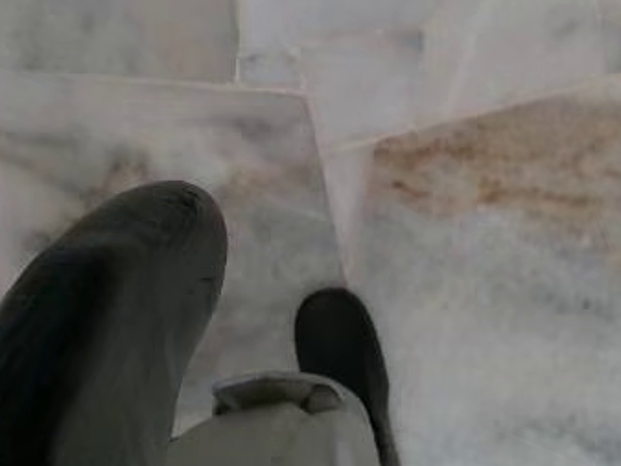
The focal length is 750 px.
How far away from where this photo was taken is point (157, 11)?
658 mm

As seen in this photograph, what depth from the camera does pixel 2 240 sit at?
27.07 inches

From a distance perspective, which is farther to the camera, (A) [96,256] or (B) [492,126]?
(B) [492,126]

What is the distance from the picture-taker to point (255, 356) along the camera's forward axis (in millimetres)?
666

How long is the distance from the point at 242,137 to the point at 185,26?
111 millimetres

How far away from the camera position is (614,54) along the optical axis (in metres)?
0.612

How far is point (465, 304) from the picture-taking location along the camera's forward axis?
2.101 ft

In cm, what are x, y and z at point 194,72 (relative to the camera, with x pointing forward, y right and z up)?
(65.7, -10.2, 14.2)

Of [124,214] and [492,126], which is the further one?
[492,126]

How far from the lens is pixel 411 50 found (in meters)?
0.633

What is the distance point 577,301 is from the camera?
627mm

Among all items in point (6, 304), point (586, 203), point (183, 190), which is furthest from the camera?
point (586, 203)

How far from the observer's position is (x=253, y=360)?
2.188ft

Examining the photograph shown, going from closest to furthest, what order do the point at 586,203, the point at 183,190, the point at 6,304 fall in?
the point at 6,304 < the point at 183,190 < the point at 586,203

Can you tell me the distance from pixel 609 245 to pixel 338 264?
9.06 inches

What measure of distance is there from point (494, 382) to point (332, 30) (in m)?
0.332

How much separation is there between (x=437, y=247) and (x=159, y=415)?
1.877 feet

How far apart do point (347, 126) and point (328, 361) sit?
0.649 ft

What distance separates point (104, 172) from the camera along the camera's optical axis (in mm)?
673

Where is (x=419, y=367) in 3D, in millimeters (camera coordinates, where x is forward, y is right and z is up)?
(650, 93, -114)

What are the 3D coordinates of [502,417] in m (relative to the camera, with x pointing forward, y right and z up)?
(0.643, 0.163, -0.155)

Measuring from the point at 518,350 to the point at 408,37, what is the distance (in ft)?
0.931
